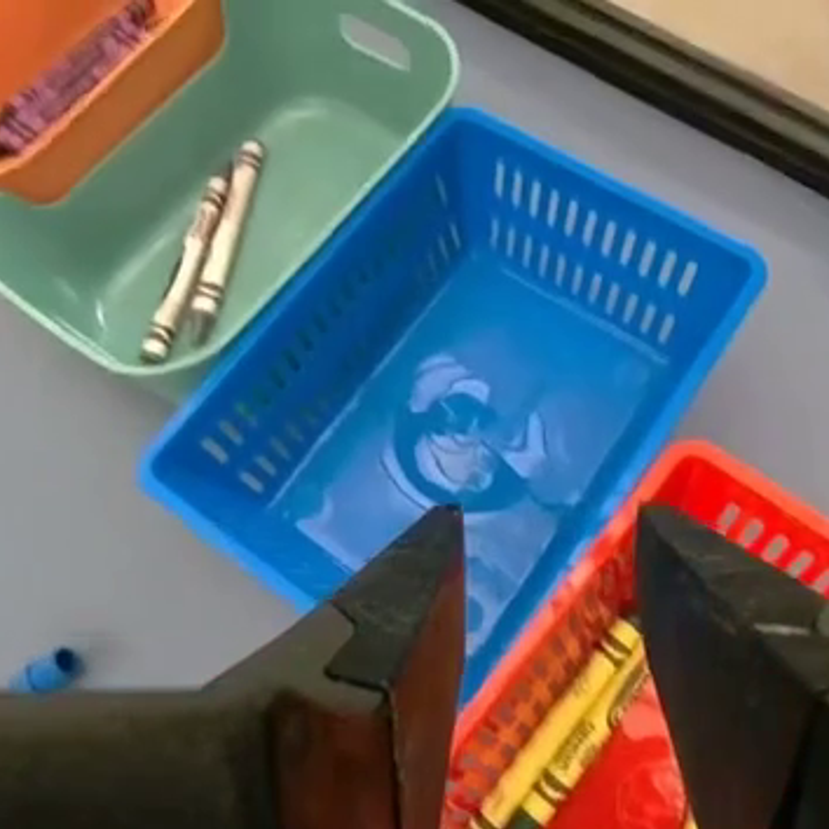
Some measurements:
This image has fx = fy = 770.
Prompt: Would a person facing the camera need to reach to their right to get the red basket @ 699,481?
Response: no

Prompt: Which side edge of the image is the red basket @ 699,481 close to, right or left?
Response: right

